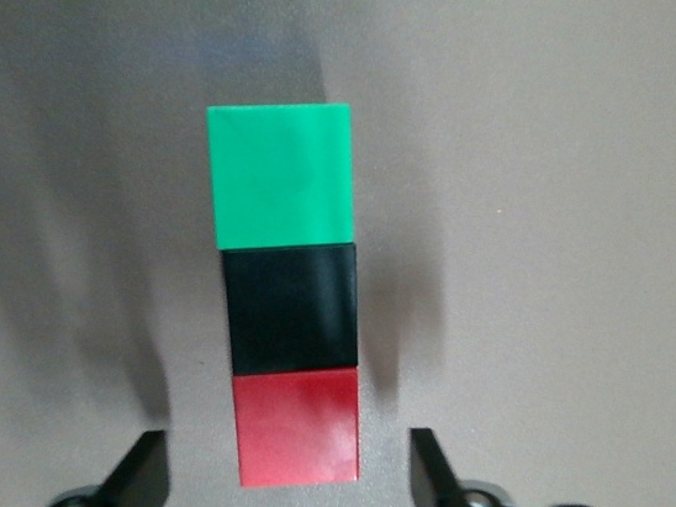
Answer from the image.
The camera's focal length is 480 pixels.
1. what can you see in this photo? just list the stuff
green, black and red blocks, gripper fingers, grey surface
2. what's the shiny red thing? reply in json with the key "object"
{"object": "block"}
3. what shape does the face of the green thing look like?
it looks like a square.
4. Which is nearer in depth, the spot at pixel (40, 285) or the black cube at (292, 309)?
black cube at (292, 309)
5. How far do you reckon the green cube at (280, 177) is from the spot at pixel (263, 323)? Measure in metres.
0.036
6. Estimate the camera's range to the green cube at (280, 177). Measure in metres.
0.112
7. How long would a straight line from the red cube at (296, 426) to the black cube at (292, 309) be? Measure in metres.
0.033
